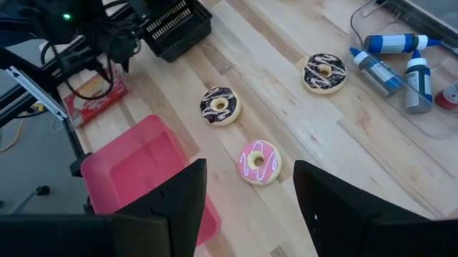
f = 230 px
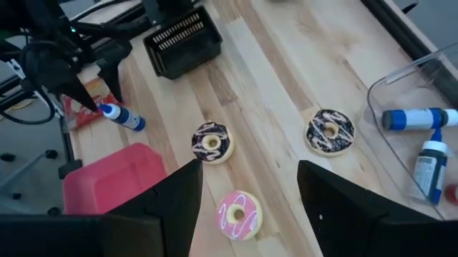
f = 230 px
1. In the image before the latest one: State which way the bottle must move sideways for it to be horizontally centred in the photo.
Left.
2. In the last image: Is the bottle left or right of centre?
Left.
